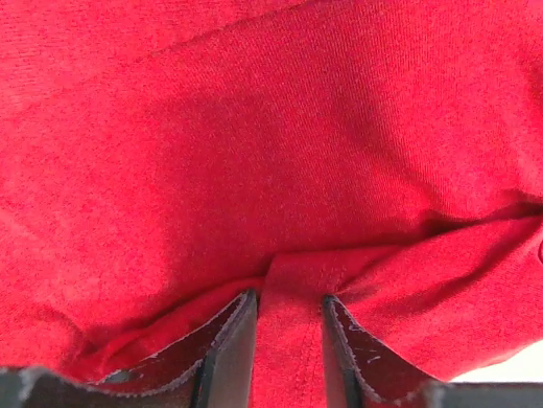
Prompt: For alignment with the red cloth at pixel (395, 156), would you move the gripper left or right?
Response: right

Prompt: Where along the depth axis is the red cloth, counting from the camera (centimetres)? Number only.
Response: 12.3

